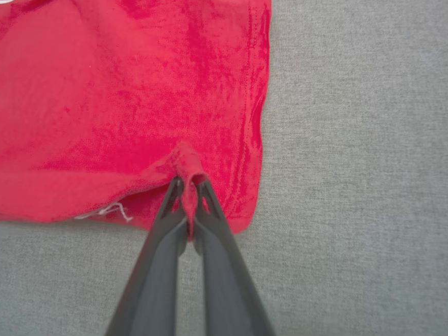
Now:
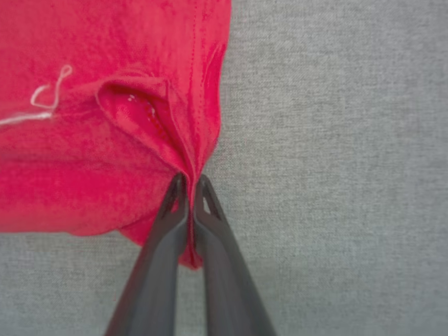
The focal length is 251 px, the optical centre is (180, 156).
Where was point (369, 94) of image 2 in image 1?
[390, 181]
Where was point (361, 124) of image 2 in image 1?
[384, 204]
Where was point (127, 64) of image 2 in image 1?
[200, 144]
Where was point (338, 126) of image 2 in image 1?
[364, 204]
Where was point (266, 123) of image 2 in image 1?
[303, 196]
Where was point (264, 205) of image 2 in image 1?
[300, 264]
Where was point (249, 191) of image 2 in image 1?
[287, 249]
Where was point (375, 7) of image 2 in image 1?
[391, 117]
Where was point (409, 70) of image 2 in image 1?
[425, 164]
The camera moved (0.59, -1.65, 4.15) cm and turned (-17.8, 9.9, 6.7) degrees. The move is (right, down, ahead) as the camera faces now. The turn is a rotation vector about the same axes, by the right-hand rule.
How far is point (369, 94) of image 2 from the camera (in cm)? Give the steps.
In image 1: (390, 181)
Lens distortion: too large to triangulate
Estimated depth ≈ 11.5 cm
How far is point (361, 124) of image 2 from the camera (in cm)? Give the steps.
In image 1: (384, 204)
Lens distortion: too large to triangulate
Estimated depth ≈ 11.5 cm
